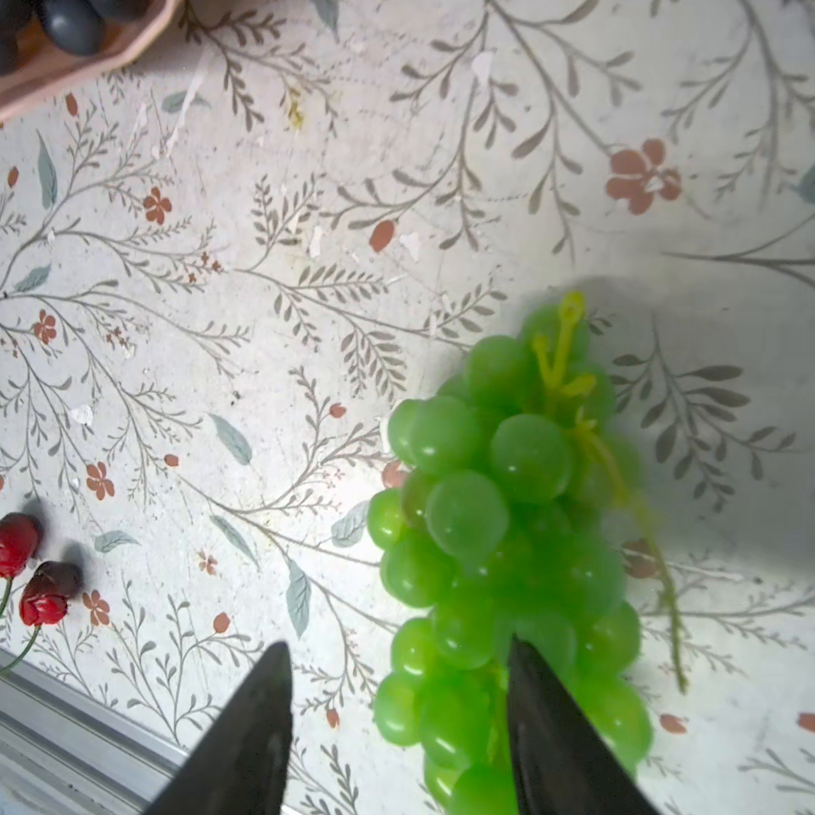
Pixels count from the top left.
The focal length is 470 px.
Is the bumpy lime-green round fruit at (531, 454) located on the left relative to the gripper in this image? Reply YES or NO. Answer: NO.
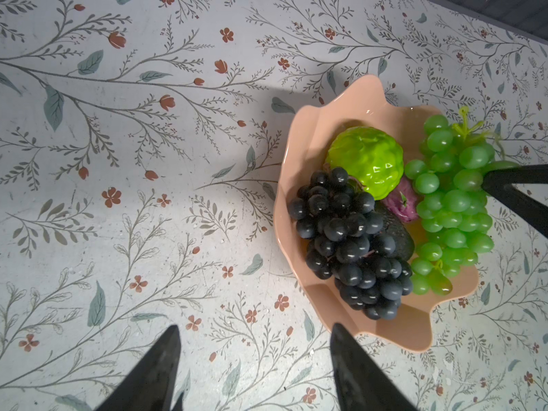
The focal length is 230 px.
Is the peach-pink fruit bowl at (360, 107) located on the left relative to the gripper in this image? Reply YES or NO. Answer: NO.
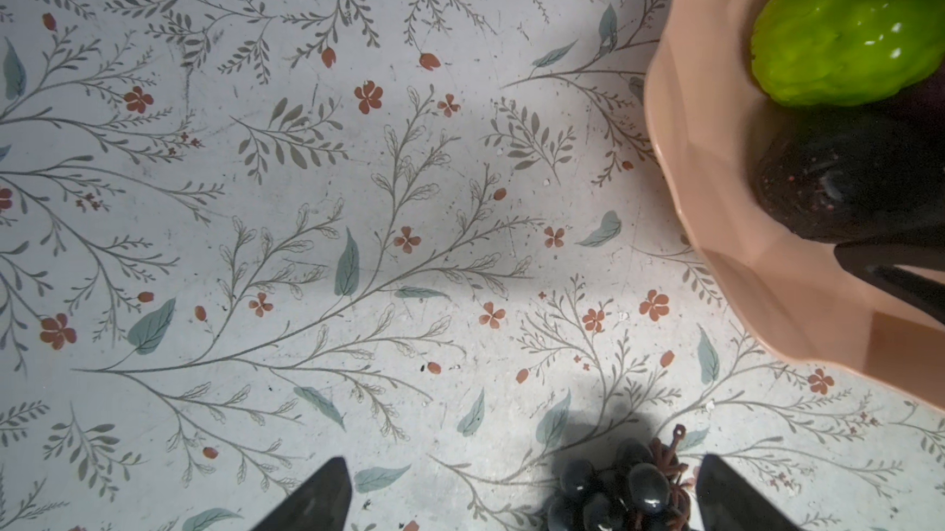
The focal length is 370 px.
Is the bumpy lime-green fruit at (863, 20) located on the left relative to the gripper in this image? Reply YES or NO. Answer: NO.
